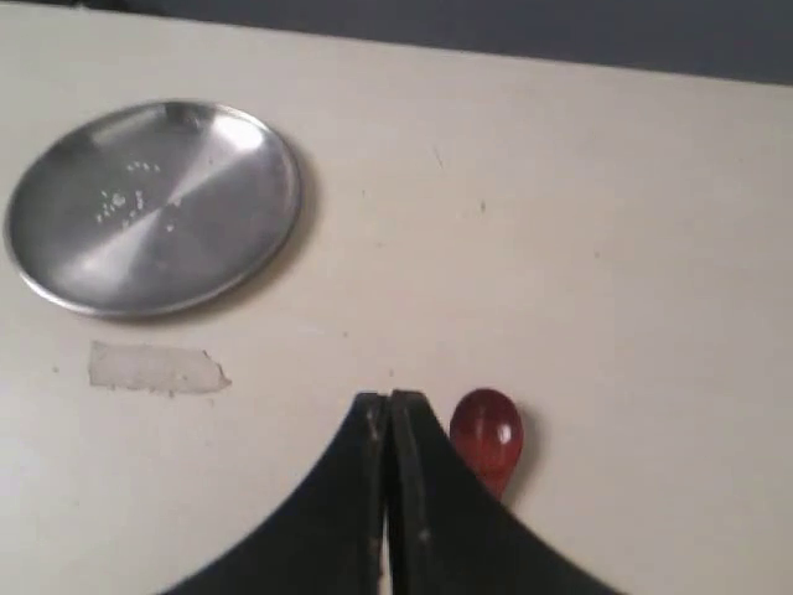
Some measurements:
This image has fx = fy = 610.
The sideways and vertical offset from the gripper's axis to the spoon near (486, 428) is 5.2 cm right and 12.2 cm down.
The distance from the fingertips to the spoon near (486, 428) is 22.0 cm.
